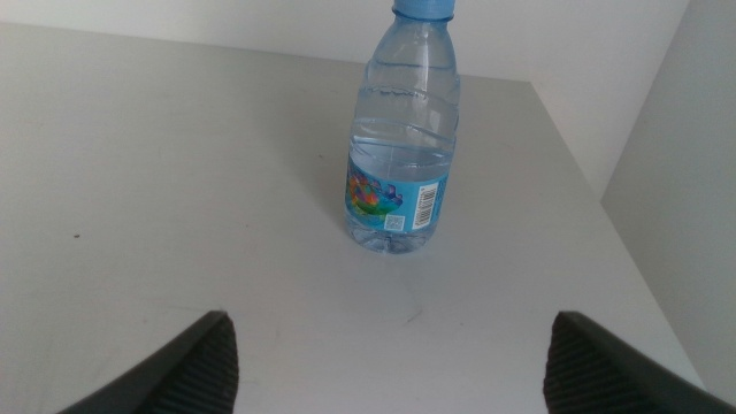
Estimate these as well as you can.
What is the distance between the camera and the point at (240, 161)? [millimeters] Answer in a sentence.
In this image, the depth of the point at (240, 161) is roughly 417 millimeters.
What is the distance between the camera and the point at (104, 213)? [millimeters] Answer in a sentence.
In this image, the depth of the point at (104, 213) is roughly 349 millimeters.
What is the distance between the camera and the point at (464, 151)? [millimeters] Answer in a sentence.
In this image, the depth of the point at (464, 151) is roughly 469 millimeters.
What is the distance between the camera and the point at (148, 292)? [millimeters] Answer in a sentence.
In this image, the depth of the point at (148, 292) is roughly 298 millimeters.
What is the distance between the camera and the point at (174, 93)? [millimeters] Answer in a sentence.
In this image, the depth of the point at (174, 93) is roughly 499 millimeters.
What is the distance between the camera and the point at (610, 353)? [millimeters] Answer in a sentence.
In this image, the depth of the point at (610, 353) is roughly 94 millimeters.
